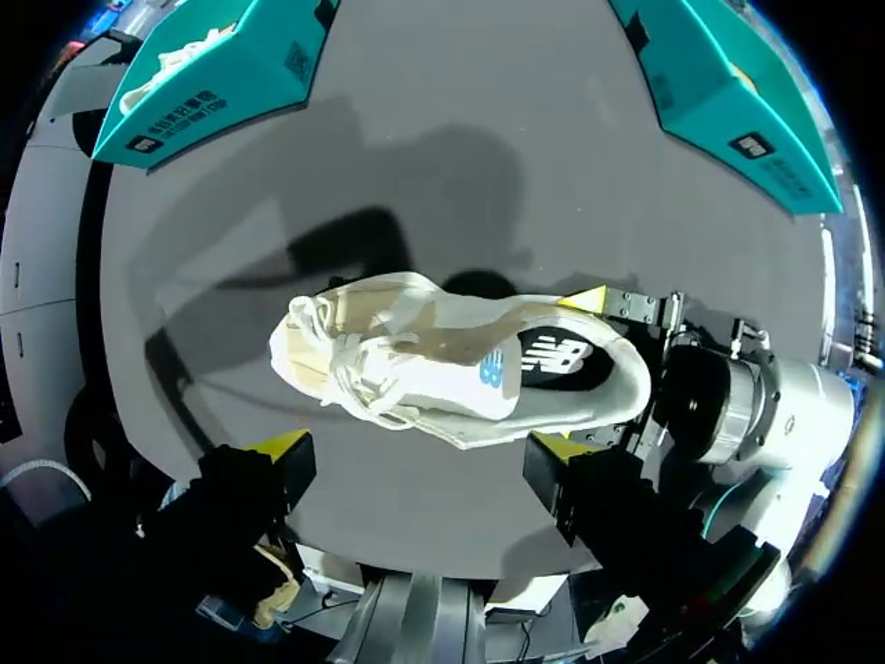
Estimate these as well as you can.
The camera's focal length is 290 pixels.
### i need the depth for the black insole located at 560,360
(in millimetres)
~209 mm.

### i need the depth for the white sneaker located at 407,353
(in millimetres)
~164 mm.

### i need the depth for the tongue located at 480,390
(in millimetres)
~162 mm.

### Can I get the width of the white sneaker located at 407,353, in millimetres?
~92 mm.

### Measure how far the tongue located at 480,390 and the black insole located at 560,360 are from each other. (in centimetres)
~8.6 cm.

